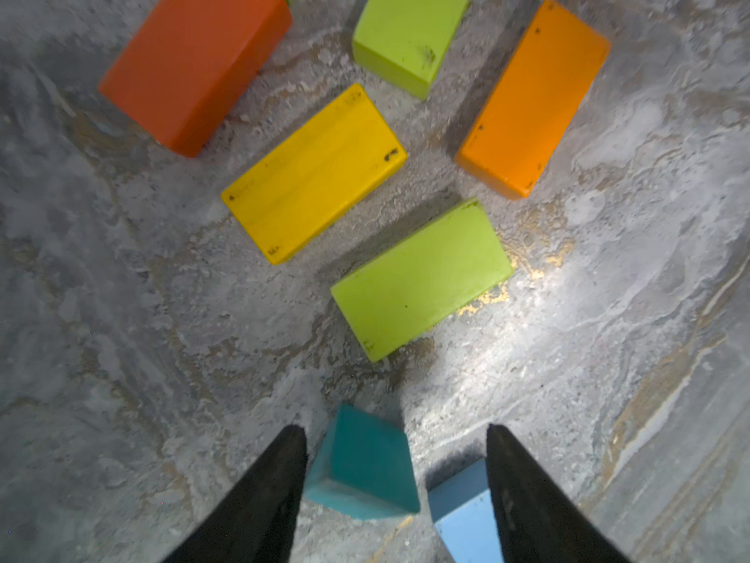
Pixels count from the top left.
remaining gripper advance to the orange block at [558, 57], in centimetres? 6.4 centimetres
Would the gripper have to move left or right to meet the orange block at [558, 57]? Right
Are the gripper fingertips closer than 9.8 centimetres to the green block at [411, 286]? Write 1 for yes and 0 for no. 1
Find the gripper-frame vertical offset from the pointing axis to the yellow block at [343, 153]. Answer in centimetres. 7.2 centimetres up
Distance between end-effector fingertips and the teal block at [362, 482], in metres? 0.015 metres
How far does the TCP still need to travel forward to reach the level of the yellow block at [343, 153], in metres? 0.048 metres
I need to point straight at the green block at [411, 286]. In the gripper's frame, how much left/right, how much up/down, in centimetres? 0.5 centimetres right / 3.2 centimetres up
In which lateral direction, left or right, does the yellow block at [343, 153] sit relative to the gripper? Left
